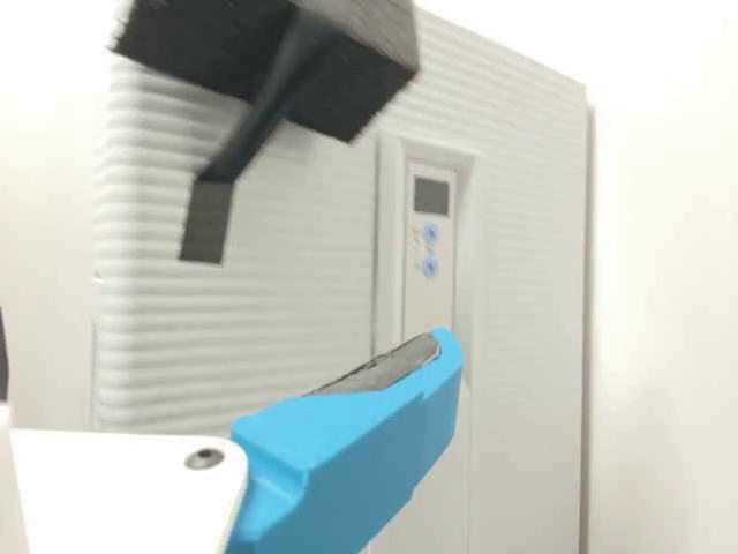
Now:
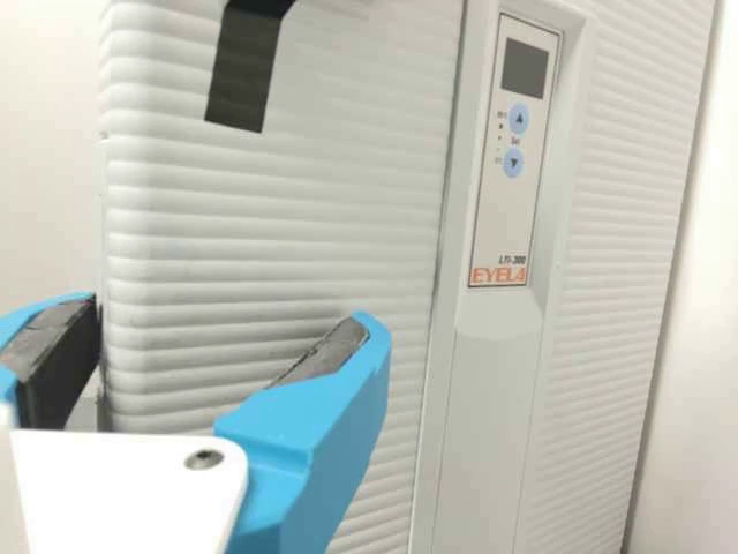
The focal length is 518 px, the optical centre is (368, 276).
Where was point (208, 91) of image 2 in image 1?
[181, 240]
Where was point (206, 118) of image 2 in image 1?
[180, 258]
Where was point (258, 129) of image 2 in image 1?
[221, 262]
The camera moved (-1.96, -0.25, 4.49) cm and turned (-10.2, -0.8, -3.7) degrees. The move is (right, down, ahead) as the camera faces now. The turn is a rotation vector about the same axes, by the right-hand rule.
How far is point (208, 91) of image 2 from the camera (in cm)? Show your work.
In image 1: (181, 240)
Lens distortion: small
Corrected for the turn = (181, 240) rotated by (10.2, 0.8, 3.7) degrees = (189, 133)
Disparity in y = 133 - 91 = 42 px
Pixels from centre = 133 - 276 = -143 px
Depth = (focal length × move down - pixels from centre × move ahead) / disparity = (518 × (-0.25) - (-143) × 4.49) / 42 = (-129.5 - (-642.07)) / 42 = 512.57 / 42 = 12.2 cm
